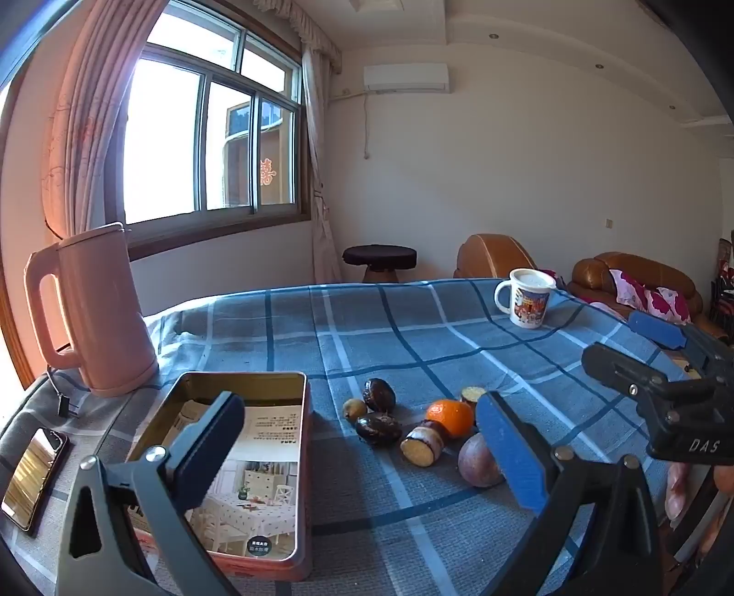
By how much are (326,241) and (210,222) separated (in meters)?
1.25

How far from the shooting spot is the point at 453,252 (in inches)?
98.18

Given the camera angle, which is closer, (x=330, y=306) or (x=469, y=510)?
(x=469, y=510)

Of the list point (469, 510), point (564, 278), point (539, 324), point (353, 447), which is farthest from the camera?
point (564, 278)

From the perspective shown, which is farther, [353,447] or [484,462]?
[353,447]

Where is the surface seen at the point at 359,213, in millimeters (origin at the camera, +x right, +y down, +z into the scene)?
(5, -960, 2583)

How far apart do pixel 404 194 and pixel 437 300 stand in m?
2.19

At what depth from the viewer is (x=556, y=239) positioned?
2.15 metres

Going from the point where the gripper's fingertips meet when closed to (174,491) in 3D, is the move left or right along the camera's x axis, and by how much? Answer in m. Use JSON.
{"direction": "left", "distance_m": 0.052}

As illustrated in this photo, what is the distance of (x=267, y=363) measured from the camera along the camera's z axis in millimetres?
381

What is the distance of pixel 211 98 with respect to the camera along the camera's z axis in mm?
1117

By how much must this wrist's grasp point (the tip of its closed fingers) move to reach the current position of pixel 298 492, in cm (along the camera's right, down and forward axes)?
(-3.9, 8.2, 2.4)

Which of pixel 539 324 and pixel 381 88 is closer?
pixel 539 324

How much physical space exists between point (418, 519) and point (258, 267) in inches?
72.35

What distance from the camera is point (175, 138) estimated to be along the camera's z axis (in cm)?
100.1

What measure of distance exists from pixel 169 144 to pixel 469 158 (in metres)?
2.34

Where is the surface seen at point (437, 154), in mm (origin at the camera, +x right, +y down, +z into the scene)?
(718, -1455, 2200)

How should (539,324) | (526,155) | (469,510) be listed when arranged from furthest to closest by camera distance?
(526,155)
(539,324)
(469,510)

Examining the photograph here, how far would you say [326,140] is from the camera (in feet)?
7.80

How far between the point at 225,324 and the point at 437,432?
0.37 m

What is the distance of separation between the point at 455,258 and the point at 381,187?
0.97 m

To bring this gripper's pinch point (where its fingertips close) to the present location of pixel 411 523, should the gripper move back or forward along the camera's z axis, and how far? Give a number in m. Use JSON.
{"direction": "forward", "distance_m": 0.036}

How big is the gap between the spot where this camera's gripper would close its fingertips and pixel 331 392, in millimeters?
210

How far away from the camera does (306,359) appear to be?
0.40 metres

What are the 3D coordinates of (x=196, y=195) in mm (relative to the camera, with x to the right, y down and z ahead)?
(-885, -641, 1244)

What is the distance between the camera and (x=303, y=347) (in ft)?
1.38

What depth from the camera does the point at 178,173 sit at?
1103mm
